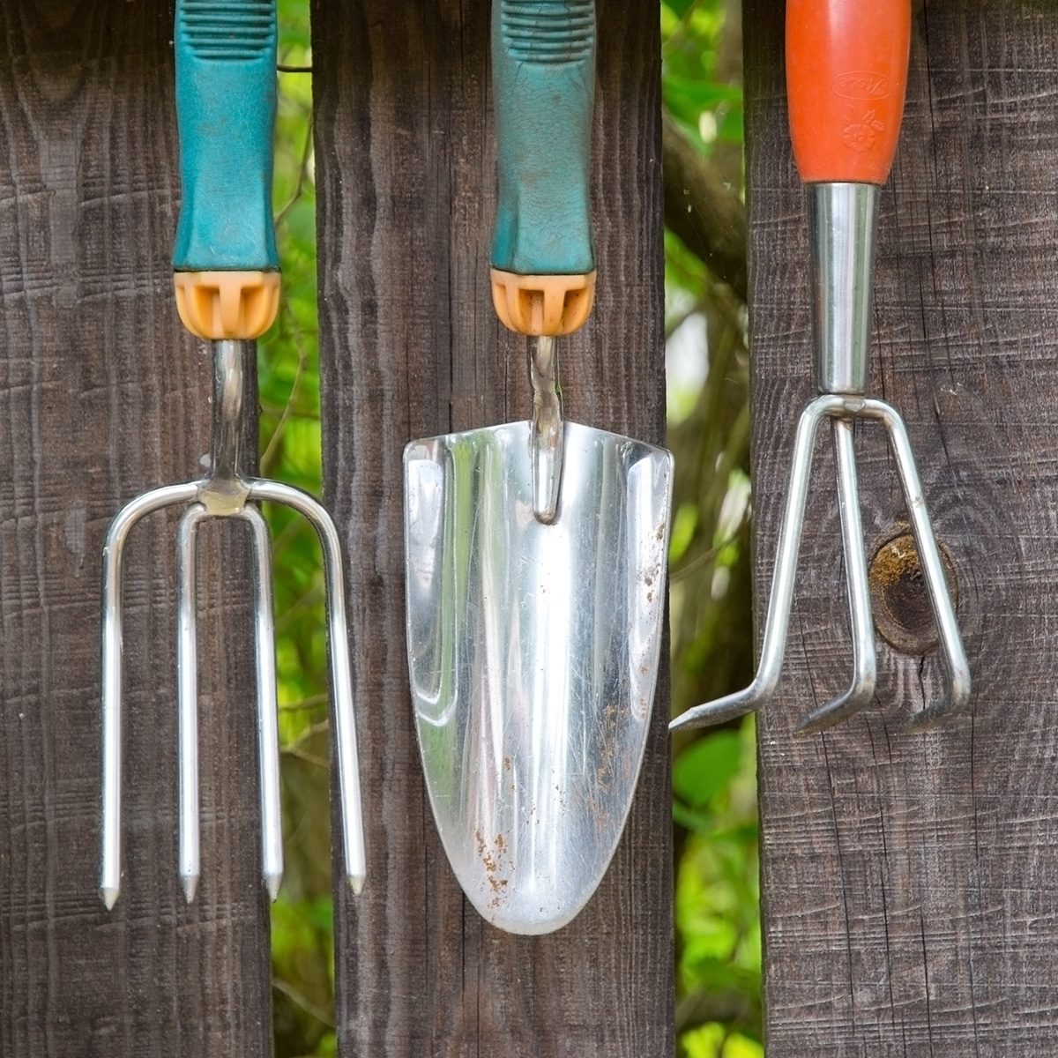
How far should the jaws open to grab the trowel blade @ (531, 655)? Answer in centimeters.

7.9 centimeters.

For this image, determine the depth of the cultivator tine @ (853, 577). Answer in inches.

30.4 inches.

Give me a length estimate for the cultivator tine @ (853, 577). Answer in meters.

0.100 meters.

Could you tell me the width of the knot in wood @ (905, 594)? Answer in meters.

0.028 meters.

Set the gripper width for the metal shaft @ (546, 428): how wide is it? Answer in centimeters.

0.9 centimeters.

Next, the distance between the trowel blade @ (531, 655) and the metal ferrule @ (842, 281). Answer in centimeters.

15.4 centimeters.

